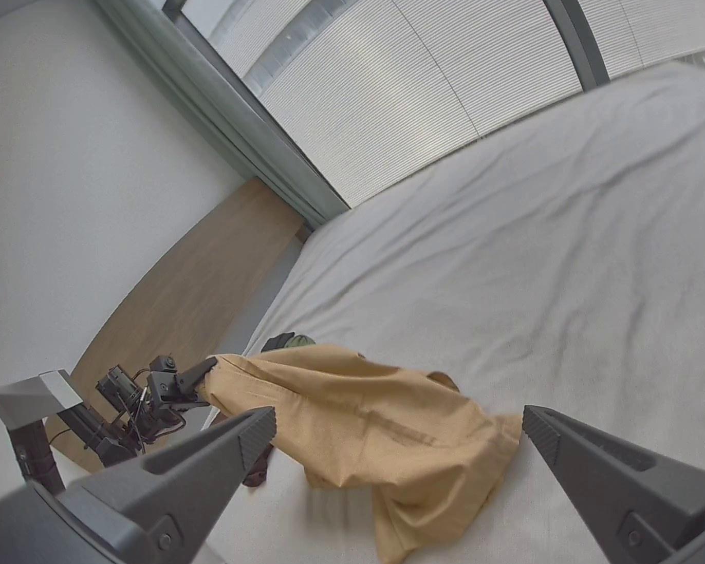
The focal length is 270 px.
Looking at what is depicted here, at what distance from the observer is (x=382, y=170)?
52.26 inches

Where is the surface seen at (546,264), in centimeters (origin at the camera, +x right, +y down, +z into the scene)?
(31.3, -2.8, 36.0)

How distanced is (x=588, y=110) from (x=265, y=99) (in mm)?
1474

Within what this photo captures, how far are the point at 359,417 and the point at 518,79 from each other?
133.3 cm

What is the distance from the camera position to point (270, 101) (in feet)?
4.105

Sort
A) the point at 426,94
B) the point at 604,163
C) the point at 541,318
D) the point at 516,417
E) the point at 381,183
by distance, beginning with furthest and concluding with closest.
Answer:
the point at 381,183 → the point at 426,94 → the point at 604,163 → the point at 541,318 → the point at 516,417

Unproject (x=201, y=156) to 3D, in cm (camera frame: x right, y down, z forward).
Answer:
(-84.7, -67.0, 130.6)

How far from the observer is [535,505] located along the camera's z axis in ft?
0.594

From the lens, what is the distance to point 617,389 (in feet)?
0.609

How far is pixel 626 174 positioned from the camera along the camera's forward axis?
1.062 feet

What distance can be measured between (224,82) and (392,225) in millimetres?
1132

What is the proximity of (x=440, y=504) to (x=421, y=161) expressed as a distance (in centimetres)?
133.4

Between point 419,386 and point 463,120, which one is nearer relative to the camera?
point 419,386

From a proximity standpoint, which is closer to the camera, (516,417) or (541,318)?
(516,417)

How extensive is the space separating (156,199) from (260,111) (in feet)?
2.245

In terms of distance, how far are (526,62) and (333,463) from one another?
1.428 metres

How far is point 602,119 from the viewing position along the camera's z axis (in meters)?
0.471

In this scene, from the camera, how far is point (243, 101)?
3.754 feet

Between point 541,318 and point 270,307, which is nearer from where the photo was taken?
point 541,318

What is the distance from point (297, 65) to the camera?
107.5 centimetres

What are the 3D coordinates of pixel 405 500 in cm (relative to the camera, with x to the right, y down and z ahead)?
(4.7, 23.2, 23.1)

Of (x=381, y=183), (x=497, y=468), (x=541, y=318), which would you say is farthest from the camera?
(x=381, y=183)

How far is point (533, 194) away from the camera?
492mm
